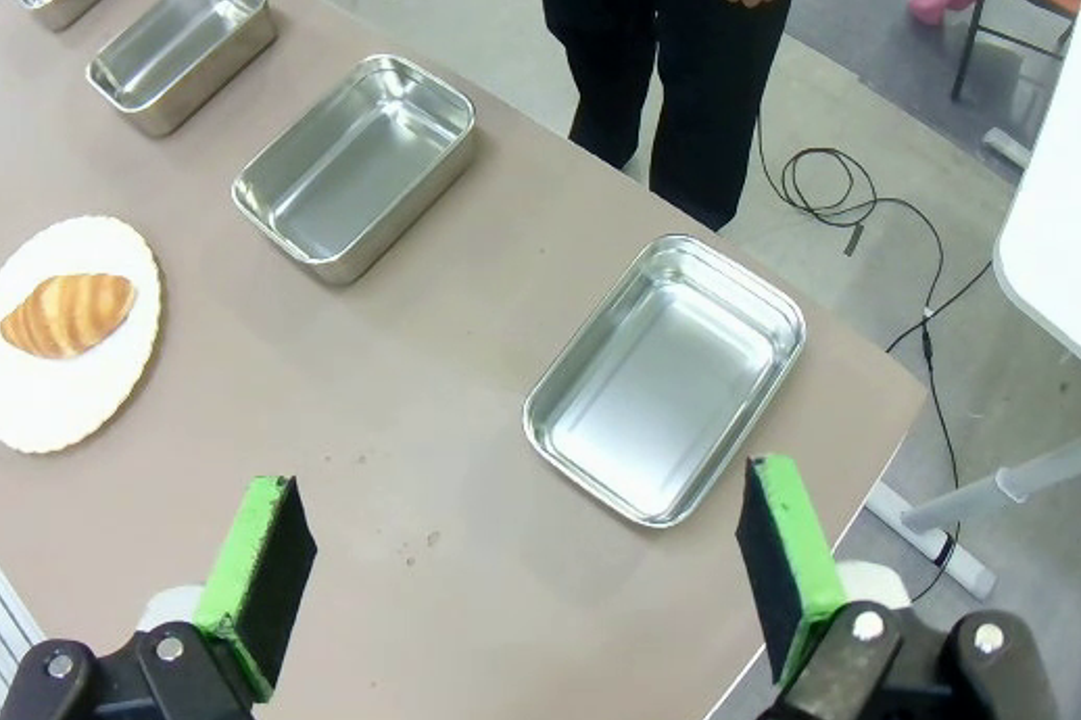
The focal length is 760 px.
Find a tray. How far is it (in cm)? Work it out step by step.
Pixel: (647, 403)
Edges: (588, 321), (745, 436)
Size in pixels = √((745 - 588)² + (436 - 321)²) = 195 px
True size ≈ 13.7 cm
Distance from the camera = focal length × true size / size in pixels = 760 × 13.7 / 195 = 53.4 cm
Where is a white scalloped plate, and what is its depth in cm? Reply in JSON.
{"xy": [38, 403], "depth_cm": 56.1}
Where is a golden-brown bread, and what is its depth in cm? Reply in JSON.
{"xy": [71, 314], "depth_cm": 56.3}
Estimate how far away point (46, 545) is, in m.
0.522
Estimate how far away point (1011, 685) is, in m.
0.071
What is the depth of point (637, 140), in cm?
154.1
